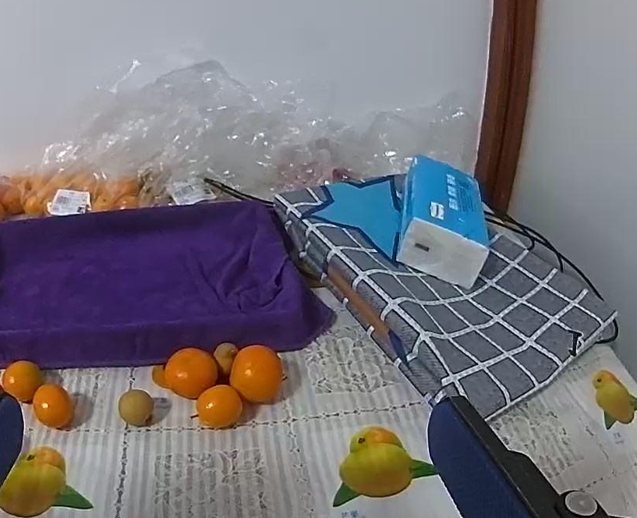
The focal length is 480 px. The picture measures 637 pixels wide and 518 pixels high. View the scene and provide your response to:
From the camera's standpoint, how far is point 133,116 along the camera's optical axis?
23.82 inches

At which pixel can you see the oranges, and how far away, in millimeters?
[258, 374], 344 millimeters

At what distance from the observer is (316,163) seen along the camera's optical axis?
25.26 inches

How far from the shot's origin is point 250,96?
631 mm

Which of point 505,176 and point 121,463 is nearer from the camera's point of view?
point 121,463

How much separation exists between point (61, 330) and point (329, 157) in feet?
1.397

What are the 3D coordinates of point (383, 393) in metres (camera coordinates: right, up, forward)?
(0.056, -0.108, 0.379)

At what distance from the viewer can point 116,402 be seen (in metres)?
0.341

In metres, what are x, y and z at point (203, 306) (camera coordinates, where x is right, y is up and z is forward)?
(-0.107, -0.045, 0.441)

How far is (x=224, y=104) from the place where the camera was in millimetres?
621

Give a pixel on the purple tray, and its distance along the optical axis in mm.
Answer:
(107, 283), 457 mm

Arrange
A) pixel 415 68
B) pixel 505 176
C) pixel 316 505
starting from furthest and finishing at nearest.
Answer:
pixel 505 176, pixel 415 68, pixel 316 505

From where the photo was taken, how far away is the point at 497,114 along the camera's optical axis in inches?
28.16

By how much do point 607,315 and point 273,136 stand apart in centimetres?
47.4

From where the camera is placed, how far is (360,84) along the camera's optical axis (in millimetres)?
679

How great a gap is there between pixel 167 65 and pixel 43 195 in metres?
0.247

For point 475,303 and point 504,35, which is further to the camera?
point 504,35

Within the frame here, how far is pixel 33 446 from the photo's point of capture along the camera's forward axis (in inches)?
11.46

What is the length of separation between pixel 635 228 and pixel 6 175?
89.3cm
